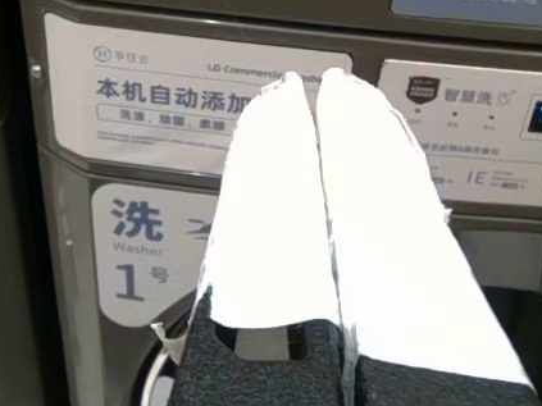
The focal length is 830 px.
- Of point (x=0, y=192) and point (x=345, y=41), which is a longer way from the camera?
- Point (x=0, y=192)
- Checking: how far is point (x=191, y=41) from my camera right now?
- Approx. 493 mm
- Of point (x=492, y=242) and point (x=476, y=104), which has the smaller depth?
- Point (x=476, y=104)
